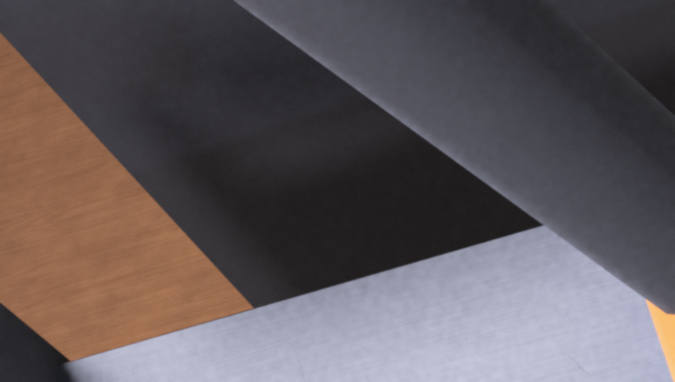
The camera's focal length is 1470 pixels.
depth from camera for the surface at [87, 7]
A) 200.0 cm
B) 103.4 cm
B
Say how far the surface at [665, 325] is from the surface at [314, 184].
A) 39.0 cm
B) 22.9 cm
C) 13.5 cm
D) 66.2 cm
D
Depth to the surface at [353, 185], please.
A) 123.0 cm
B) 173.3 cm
A
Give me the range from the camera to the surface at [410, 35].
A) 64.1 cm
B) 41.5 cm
B
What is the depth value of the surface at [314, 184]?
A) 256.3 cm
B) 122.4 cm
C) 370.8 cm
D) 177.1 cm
B
